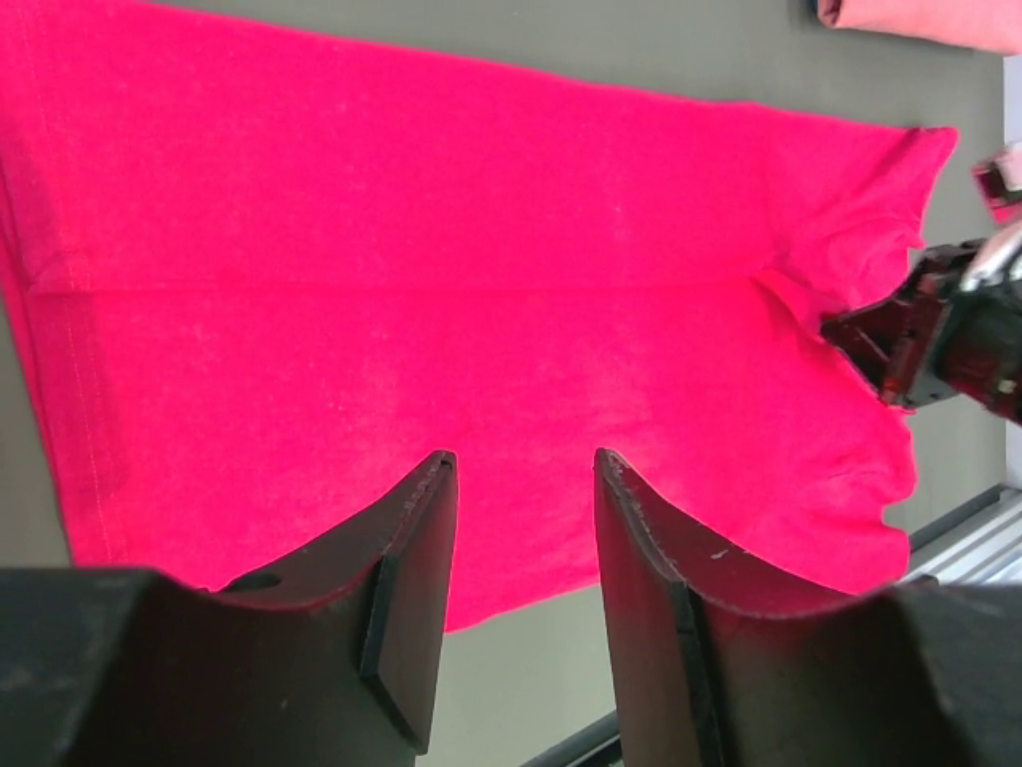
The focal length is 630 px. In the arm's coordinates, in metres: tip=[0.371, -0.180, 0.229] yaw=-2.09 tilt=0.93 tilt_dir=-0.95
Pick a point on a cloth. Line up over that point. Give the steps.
Cloth: at (447, 274)
Going straight down, the gripper lands at: (338, 401)
Offset right in the picture ~ 0.061 m
Offset up in the picture ~ 0.071 m
Picture right, in the arm's axes = (cos(yaw), sin(yaw)) = (cos(-2.09), sin(-2.09)) = (-0.496, -0.868)
Picture up, in the arm's axes = (-sin(yaw), cos(yaw)) = (0.868, -0.496)
Move = offset right * picture right + offset up * picture up = 0.061 * (-0.496, -0.868) + 0.071 * (0.868, -0.496) = (0.031, -0.088) m
New position = tip + move = (0.371, -0.180) + (0.031, -0.088) = (0.402, -0.268) m
Length of the move = sqrt(0.031**2 + (-0.088)**2) = 0.093 m
Lined up to begin with (within 0.02 m)? 0.093 >= 0.02, so no
